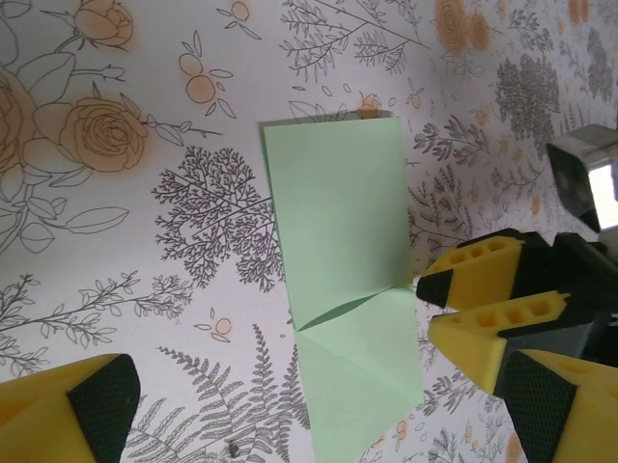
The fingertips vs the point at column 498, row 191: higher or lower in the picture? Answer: lower
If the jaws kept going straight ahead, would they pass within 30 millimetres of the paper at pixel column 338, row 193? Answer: yes
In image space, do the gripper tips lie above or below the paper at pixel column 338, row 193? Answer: below
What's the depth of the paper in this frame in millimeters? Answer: 209 millimetres
